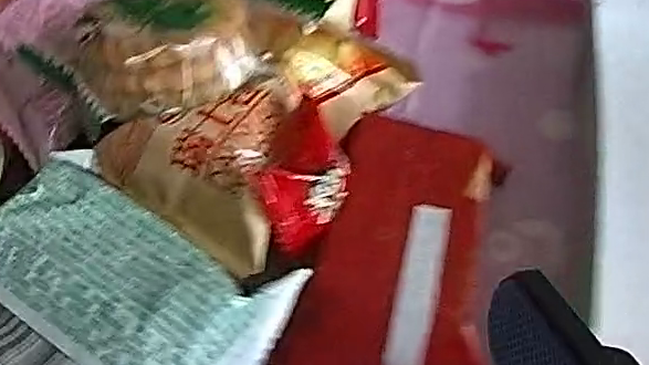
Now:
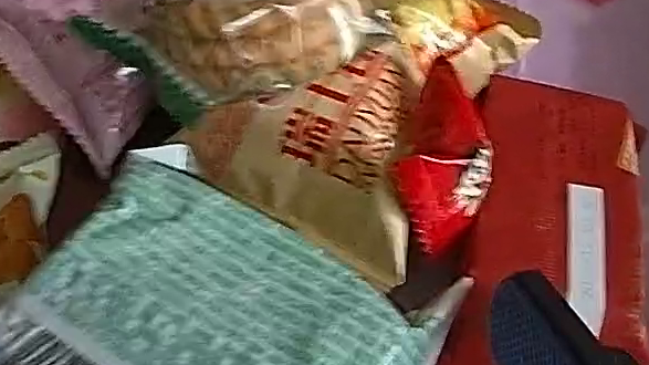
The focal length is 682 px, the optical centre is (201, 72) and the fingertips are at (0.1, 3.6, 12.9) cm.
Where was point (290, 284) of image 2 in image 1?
[150, 255]
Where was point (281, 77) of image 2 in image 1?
[173, 103]
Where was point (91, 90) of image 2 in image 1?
[32, 107]
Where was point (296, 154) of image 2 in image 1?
[184, 164]
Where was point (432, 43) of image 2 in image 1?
[316, 82]
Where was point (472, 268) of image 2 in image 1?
[318, 264]
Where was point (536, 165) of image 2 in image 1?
[389, 187]
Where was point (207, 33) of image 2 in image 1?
[116, 65]
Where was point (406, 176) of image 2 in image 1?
[266, 186]
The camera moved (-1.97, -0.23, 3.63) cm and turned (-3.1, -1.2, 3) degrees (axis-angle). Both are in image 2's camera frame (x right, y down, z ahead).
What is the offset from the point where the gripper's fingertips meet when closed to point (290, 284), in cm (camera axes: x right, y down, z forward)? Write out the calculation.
Match in image 1: (150, 255)
Lens distortion: small
With the camera's turn undone = (150, 255) rotated by (3.1, 1.2, -3) degrees = (173, 218)
Shift in x = 173 - 290 = -117 px
Pixels from centre = 173 - 201 = -28 px
Depth = (focal length * move right - pixels from centre * move ahead) / shift = (682 * (-1.97) - (-28) * 3.63) / (-117) = (-1343.54 - (-101.64)) / (-117) = -1241.9 / (-117) = 10.6 cm
Right of the camera = (x - centre x) * depth / focal length = (290 - 201) * 10.6 / 682 = 1.4 cm
Down from the camera = (y - centre y) * depth / focal length = (284 - 72) * 10.6 / 682 = 3.3 cm
Offset = (right, down, depth) - fingertips = (1.4, 3.3, 10.6) - (0.1, 3.6, 12.9) = (1.3, -0.3, -2.3) cm
Between the fingers? yes
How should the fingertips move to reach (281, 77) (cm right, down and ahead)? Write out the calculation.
Match in image 1: (173, 103)
Lens distortion: small
With the camera's turn undone = (173, 103) rotated by (3.1, 1.2, -3) degrees = (188, 67)
Shift in x = 188 - 281 = -93 px
Pixels from centre = 188 - 201 = -13 px
Depth = (focal length * move right - pixels from centre * move ahead) / shift = (682 * (-1.97) - (-13) * 3.63) / (-93) = (-1343.54 - (-47.19)) / (-93) = -1296.35 / (-93) = 13.9 cm
Right of the camera = (x - centre x) * depth / focal length = (281 - 201) * 13.9 / 682 = 1.6 cm
Down from the camera = (y - centre y) * depth / focal length = (77 - 72) * 13.9 / 682 = 0.1 cm
Offset = (right, down, depth) - fingertips = (1.6, 0.1, 13.9) - (0.1, 3.6, 12.9) = (1.5, -3.5, 1.0) cm
Between the fingers? no
